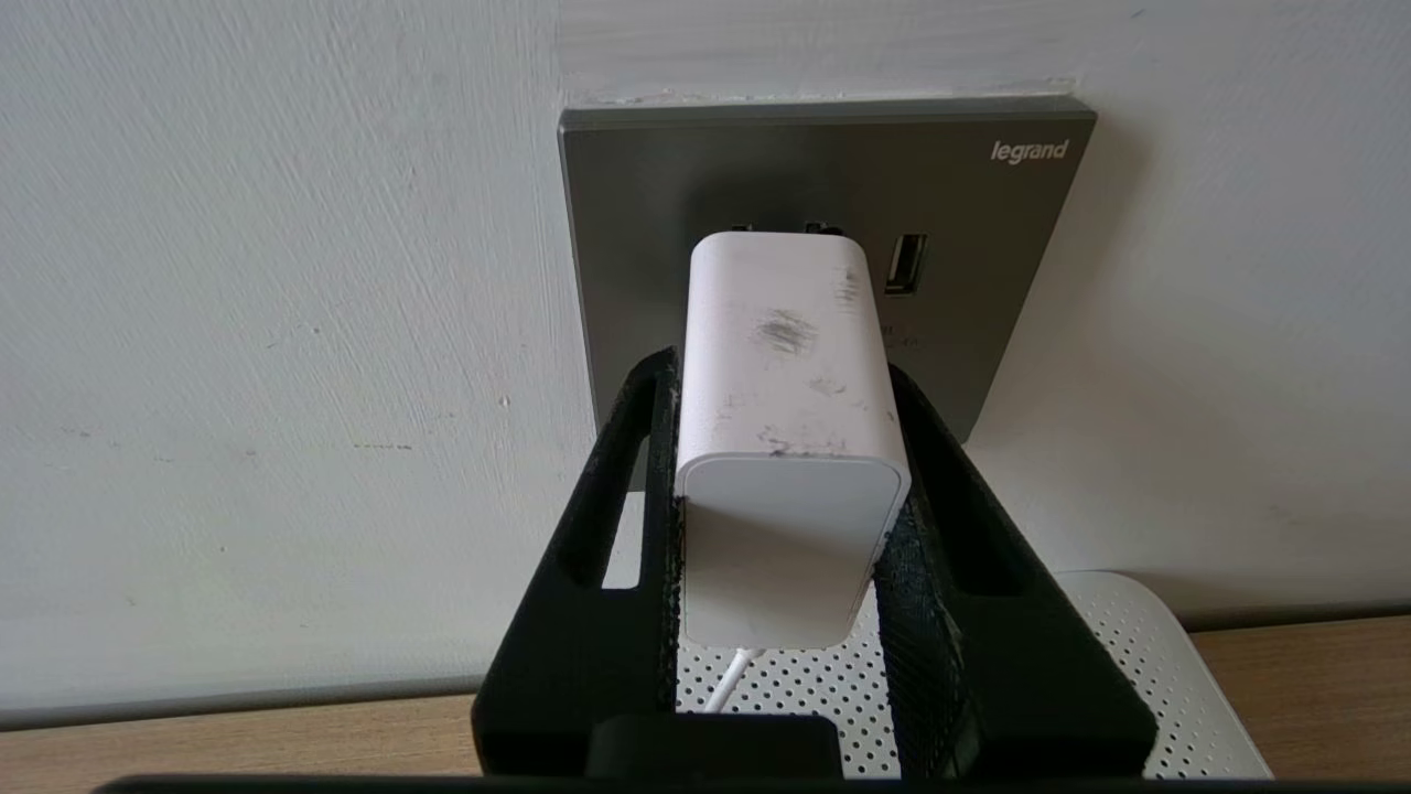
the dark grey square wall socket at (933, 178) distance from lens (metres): 0.120
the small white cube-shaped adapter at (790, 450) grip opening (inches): 1.1
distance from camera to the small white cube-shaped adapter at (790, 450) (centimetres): 8.6
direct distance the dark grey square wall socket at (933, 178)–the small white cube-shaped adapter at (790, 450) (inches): 2.4
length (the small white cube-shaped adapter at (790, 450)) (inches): 2.6
